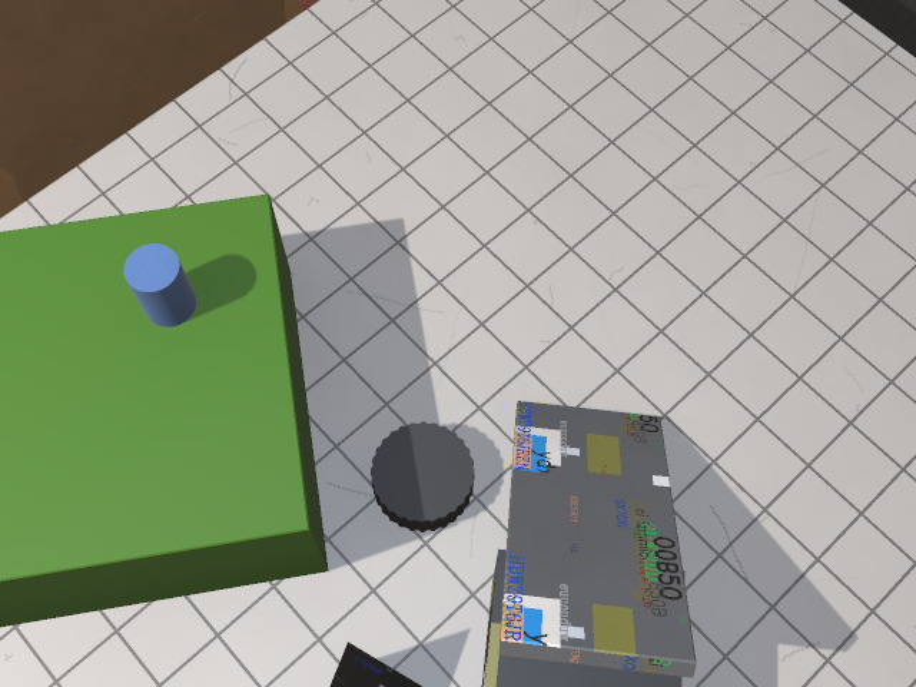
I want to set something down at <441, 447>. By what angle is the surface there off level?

Approx. 0 degrees

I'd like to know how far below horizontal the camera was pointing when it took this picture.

Approx. 66 degrees

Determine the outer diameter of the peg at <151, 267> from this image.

Approx. 17 mm

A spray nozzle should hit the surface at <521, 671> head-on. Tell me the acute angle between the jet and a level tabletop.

Approx. 90 degrees

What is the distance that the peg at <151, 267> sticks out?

Approx. 25 mm

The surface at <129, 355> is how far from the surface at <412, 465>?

Approx. 103 mm

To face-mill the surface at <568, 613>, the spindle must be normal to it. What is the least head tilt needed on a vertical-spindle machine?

Approx. 37 degrees

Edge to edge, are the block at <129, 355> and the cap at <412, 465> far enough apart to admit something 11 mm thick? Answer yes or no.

Yes

